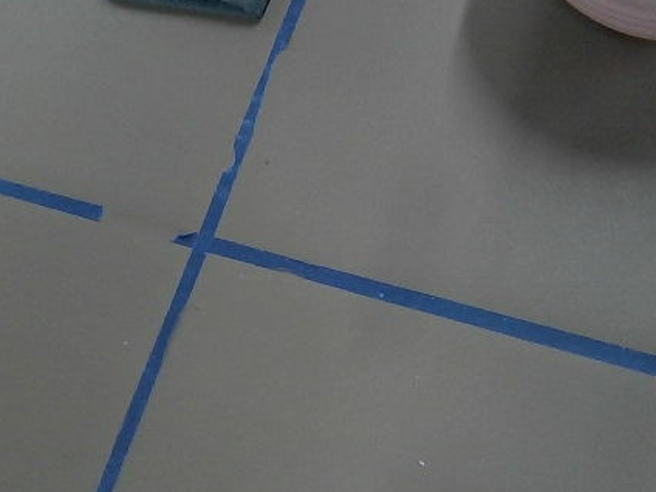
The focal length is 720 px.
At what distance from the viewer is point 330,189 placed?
1.358 feet

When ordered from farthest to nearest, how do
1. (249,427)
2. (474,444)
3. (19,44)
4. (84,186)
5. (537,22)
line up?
(19,44)
(84,186)
(537,22)
(249,427)
(474,444)

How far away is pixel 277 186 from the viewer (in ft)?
1.388

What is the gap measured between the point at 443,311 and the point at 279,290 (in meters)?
0.093

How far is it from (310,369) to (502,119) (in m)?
0.175

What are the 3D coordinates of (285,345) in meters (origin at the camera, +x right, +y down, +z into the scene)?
(-0.023, 0.055, 0.393)

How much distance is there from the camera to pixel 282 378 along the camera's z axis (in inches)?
15.30

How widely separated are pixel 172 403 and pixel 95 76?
0.734 ft

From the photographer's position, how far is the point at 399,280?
1.272ft

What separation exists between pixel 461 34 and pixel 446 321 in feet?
0.566

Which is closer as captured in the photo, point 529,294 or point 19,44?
point 529,294

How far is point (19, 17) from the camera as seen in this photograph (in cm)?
51.2

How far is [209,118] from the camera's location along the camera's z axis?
44.9 cm

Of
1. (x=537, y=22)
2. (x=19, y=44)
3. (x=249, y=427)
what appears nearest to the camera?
(x=249, y=427)

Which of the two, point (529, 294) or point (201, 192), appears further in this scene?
point (201, 192)

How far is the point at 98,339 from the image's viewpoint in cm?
42.3

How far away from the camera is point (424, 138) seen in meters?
0.408

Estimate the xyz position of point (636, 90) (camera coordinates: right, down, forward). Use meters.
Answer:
(0.170, -0.086, 0.384)

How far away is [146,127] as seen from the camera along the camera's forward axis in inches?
18.04

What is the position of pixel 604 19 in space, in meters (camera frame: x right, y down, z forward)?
(0.140, -0.115, 0.355)

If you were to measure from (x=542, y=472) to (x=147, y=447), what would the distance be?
0.209m

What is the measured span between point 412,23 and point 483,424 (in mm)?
239

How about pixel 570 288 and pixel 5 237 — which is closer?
pixel 570 288
